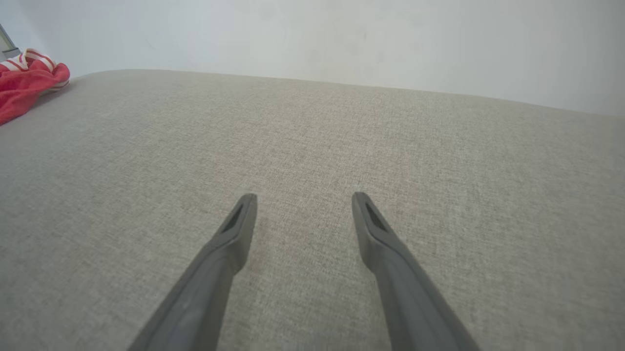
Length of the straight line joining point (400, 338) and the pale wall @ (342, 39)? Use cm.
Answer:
49.3 cm
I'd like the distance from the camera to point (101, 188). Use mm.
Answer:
144 mm
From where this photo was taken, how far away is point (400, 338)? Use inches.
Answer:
2.5 in
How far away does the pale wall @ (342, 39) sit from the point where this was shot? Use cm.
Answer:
43.4 cm
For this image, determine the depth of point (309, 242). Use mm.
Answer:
111 mm
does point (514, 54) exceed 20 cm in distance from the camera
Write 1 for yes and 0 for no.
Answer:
1
